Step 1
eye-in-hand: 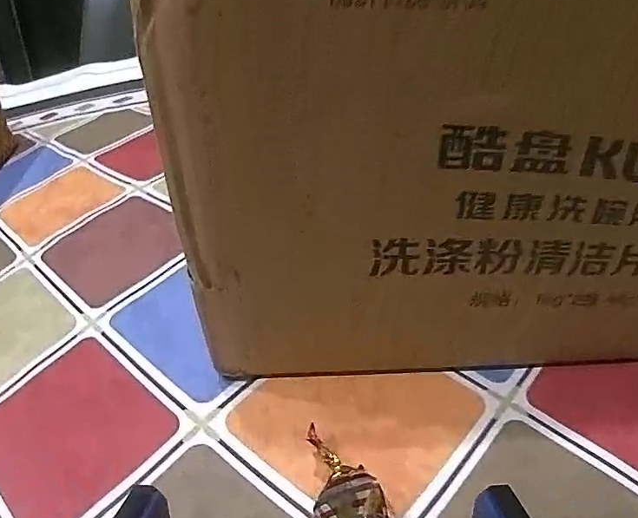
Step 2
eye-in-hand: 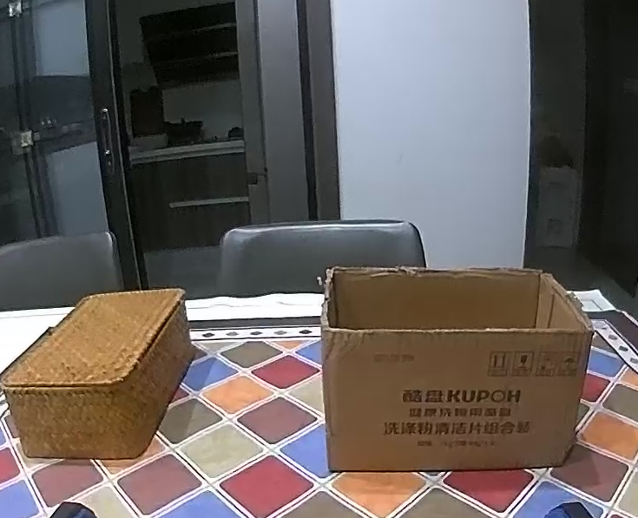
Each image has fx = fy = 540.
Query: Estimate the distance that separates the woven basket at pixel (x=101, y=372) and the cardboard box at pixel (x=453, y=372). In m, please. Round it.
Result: 0.34
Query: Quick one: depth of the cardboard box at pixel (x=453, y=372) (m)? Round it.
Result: 0.42
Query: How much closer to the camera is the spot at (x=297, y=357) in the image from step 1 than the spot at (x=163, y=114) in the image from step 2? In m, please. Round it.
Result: 3.66
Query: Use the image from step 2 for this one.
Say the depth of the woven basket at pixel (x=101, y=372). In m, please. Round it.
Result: 0.49
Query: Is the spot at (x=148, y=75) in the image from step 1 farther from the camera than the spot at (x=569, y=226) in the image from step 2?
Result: nope
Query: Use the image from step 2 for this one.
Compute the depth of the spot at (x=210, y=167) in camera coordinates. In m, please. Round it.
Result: 3.58
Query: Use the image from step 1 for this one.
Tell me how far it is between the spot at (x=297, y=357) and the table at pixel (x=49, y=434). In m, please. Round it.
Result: 0.09
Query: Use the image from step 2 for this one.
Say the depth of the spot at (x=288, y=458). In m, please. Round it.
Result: 0.49
